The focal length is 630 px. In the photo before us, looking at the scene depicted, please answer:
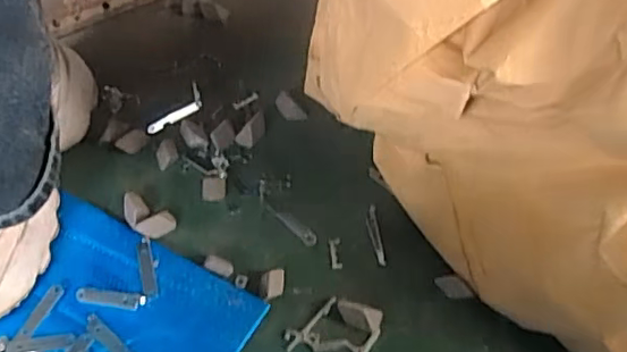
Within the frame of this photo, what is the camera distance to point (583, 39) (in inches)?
13.87

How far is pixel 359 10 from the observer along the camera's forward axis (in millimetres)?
384

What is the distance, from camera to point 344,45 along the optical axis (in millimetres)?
405

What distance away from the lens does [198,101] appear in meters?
0.588

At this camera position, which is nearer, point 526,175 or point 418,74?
point 418,74

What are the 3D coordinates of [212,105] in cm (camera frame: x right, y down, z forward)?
(-9.4, -6.6, 59.2)

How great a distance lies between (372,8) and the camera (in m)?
0.371

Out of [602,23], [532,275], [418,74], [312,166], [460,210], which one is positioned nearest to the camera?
[602,23]

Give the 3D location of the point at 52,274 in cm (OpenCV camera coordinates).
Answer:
(-20.4, 7.7, 49.2)

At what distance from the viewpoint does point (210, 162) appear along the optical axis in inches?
21.80

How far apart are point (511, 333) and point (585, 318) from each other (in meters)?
0.062

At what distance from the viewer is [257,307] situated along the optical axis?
454 millimetres

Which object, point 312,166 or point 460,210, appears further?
point 312,166

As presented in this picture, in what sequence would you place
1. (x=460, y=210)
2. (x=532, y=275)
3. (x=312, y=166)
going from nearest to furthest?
1. (x=532, y=275)
2. (x=460, y=210)
3. (x=312, y=166)

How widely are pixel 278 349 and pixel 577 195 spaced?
0.238m

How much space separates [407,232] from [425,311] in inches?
2.60

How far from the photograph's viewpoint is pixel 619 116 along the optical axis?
354mm

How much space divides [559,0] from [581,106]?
0.204 feet

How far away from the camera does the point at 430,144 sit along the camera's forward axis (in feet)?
1.563

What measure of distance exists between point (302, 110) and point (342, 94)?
0.176 m

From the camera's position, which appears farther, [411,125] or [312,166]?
[312,166]

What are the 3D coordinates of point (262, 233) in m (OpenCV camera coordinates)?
(-0.042, 0.047, 0.515)

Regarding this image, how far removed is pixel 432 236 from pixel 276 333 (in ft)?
0.465
